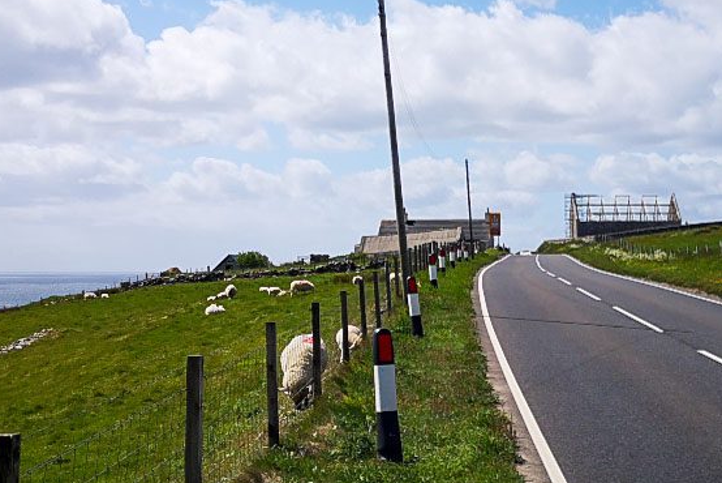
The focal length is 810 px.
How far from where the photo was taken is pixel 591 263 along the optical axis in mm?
52129

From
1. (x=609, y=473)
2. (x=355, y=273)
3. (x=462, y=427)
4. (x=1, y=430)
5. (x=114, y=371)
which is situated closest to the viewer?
(x=609, y=473)

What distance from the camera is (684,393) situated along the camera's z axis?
11.3 m

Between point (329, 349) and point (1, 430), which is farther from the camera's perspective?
point (1, 430)

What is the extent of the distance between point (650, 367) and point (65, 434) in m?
13.6

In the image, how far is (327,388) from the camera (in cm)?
1209

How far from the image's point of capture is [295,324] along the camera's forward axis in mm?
24995

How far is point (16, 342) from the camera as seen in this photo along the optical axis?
121ft

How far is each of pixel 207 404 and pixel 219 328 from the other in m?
15.9

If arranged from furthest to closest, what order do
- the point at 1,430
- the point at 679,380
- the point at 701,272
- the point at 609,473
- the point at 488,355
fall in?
1. the point at 701,272
2. the point at 1,430
3. the point at 488,355
4. the point at 679,380
5. the point at 609,473

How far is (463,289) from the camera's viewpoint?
3065 cm

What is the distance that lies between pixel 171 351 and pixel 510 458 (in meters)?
20.8

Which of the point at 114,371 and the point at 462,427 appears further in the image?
the point at 114,371

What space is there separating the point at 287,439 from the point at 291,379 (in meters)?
4.44

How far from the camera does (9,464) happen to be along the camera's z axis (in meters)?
4.21

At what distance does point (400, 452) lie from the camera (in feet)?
28.5

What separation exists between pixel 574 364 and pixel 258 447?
22.2ft

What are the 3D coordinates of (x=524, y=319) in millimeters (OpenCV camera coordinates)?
(4183, 1958, 21024)

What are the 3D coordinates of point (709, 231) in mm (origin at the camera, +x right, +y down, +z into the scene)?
(32647, -941, 76040)

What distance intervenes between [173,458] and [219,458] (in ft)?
16.5

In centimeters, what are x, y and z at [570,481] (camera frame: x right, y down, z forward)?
(193, 219, 773)

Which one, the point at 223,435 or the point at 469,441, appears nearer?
the point at 469,441

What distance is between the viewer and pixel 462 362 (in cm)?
1430
